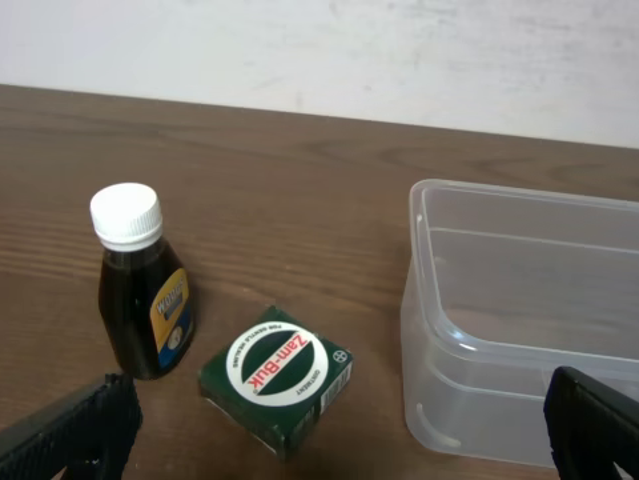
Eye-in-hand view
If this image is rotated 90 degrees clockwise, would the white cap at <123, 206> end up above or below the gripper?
Above.
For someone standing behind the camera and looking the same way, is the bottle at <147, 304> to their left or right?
Left.
